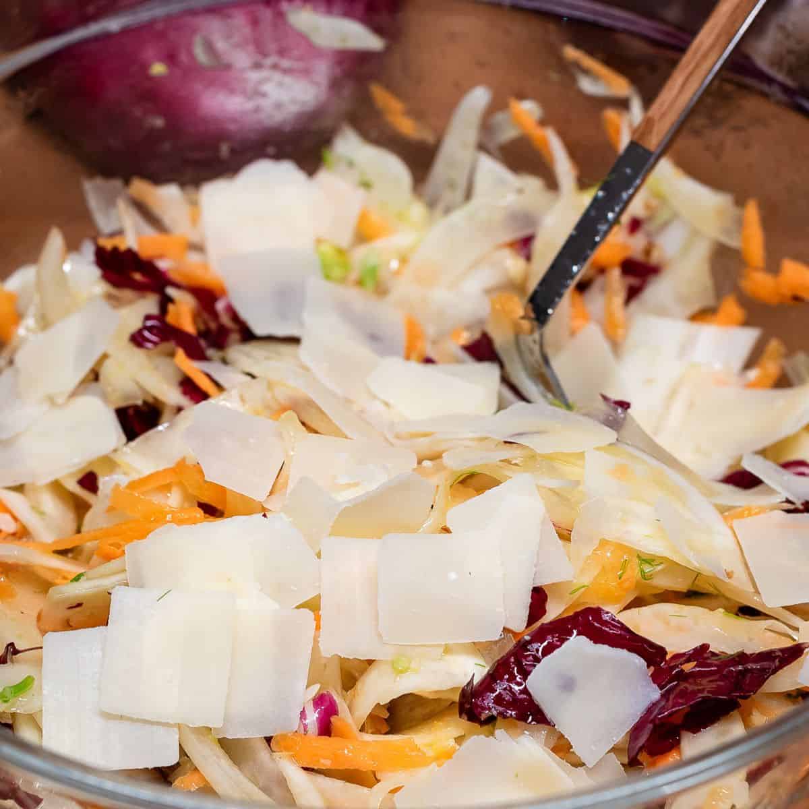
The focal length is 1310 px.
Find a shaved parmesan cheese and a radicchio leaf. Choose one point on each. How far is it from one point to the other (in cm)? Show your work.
Shaved parmesan cheese: pixel (228, 558), depth ≈ 30.8 cm
Radicchio leaf: pixel (530, 652), depth ≈ 29.8 cm
Offset in the image plane ≈ 7.3 cm
Depth offset = 30.8 − 29.8 = 1.0 cm
Straight-line distance = √(offset in the image plane² + depth offset²) = √(7.3² + 1.0²) = 7.4 cm
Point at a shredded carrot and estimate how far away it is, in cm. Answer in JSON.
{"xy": [357, 752], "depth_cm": 28.8}
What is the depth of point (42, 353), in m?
0.38
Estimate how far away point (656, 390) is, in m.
0.41
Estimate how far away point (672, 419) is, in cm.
39.7
